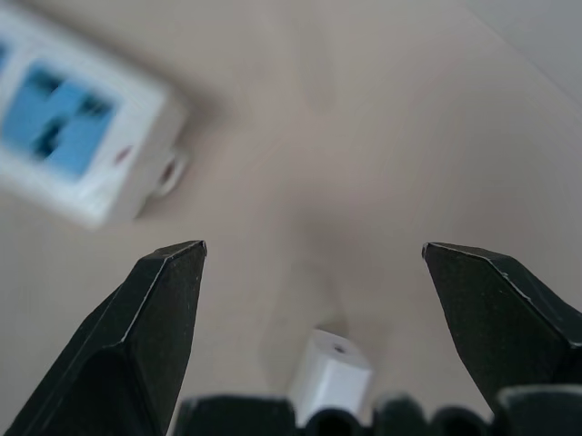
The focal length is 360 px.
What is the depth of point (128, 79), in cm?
13.9
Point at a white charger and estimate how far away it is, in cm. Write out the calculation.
Pixel: (332, 378)
Opposite edges: (297, 372), (363, 397)
Apparent size = √((363 - 297)² + (397 - 372)²) = 71 px
Physical size ≈ 3.3 cm
Distance from the camera = focal length · physical size / apparent size = 360 · 3.3 / 71 = 16.7 cm
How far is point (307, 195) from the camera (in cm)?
17.8
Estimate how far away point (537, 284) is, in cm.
6.9
